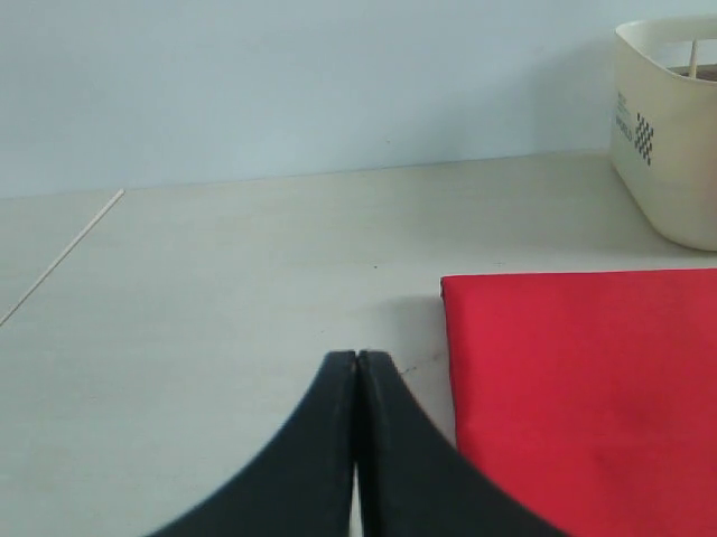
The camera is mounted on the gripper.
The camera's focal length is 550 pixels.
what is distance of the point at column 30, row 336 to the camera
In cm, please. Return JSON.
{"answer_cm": 47.4}
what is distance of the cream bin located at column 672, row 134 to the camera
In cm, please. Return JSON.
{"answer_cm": 43.6}
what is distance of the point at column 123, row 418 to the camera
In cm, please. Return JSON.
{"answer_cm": 38.0}
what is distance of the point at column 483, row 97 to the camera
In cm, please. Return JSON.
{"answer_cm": 63.0}
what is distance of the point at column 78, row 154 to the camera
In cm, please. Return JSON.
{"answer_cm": 70.1}
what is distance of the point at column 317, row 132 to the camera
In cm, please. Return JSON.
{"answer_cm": 66.5}
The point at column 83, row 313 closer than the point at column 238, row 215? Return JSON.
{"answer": true}
